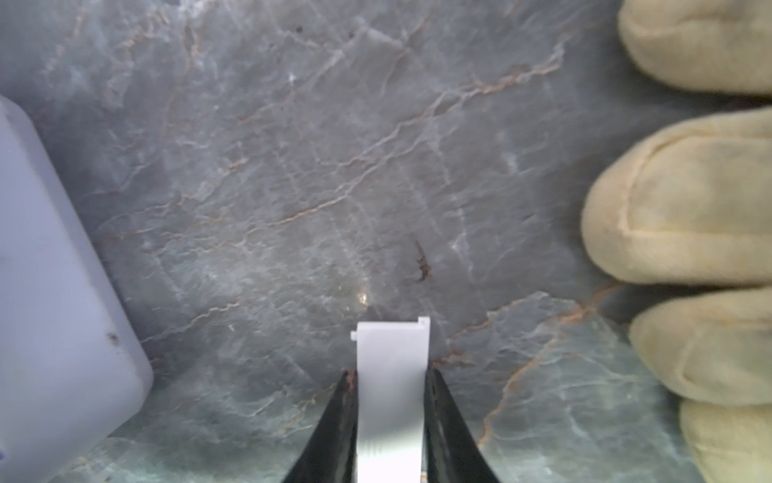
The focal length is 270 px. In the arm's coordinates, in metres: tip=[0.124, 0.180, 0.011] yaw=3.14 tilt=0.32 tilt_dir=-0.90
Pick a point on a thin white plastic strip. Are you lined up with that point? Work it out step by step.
Thin white plastic strip: at (392, 344)
Going straight down, the gripper lands at: (390, 388)
Error right in the image: about 0.001 m
Error up in the image: about 0.016 m
Image right, in the arm's axes = (cos(yaw), sin(yaw)) = (cos(3.14), sin(3.14)) = (-1.000, 0.002)
Image up, in the arm's axes = (-sin(yaw), cos(yaw)) = (-0.002, -1.000)
Move = error right * image right + error up * image up = 0.001 * (-1.000, 0.002) + 0.016 * (-0.002, -1.000) = (-0.001, -0.016) m
Target = tip + move = (0.124, 0.180) + (-0.001, -0.016) = (0.123, 0.164) m
Distance to move = sqrt((-0.001)^2 + (-0.016)^2) = 0.016 m
Lined up (within 0.02 m)? 0.016 < 0.02, so yes
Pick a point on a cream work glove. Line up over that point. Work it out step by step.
Cream work glove: at (676, 217)
Going straight down, the gripper lands at: (390, 388)
Error right in the image: about 0.066 m
Error up in the image: about 0.061 m
Image right, in the arm's axes = (cos(yaw), sin(yaw)) = (cos(3.14), sin(3.14)) = (-1.000, 0.002)
Image up, in the arm's axes = (-sin(yaw), cos(yaw)) = (-0.002, -1.000)
Move = error right * image right + error up * image up = 0.066 * (-1.000, 0.002) + 0.061 * (-0.002, -1.000) = (-0.066, -0.061) m
Target = tip + move = (0.124, 0.180) + (-0.066, -0.061) = (0.058, 0.119) m
Distance to move = sqrt((-0.066)^2 + (-0.061)^2) = 0.090 m
Lined up before the move (within 0.02 m)? 0.090 >= 0.02, so no
